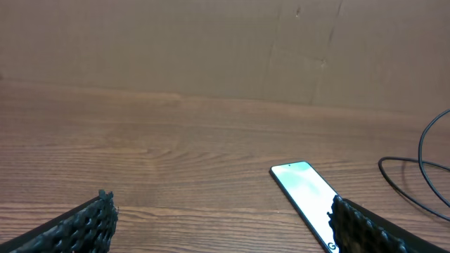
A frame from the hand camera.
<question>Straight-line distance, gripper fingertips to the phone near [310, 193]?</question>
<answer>10.9 inches.</answer>
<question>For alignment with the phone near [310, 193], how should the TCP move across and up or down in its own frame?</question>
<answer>4.9 inches to the right, then 6.4 inches down.</answer>
